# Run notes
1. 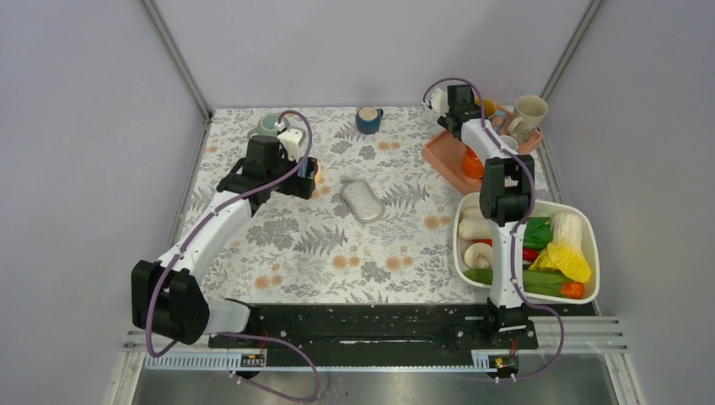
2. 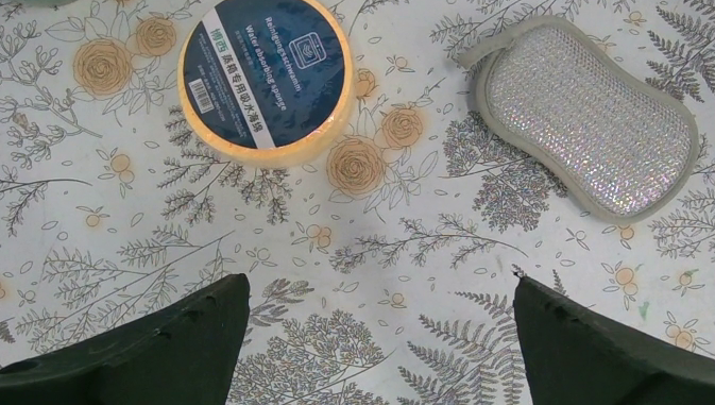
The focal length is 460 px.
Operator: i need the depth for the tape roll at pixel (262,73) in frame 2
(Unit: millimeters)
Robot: ~277 mm
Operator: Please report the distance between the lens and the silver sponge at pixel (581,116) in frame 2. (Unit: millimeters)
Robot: ~289 mm
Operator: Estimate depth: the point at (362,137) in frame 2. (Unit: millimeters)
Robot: ~311 mm
